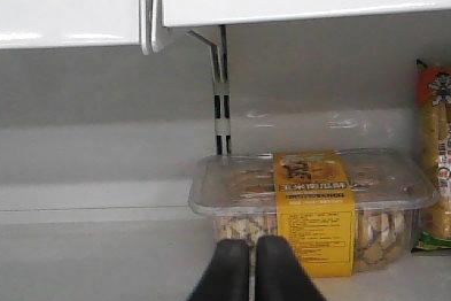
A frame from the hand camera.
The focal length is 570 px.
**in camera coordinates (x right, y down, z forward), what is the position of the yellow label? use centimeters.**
(6.3, 7.4, 52.8)

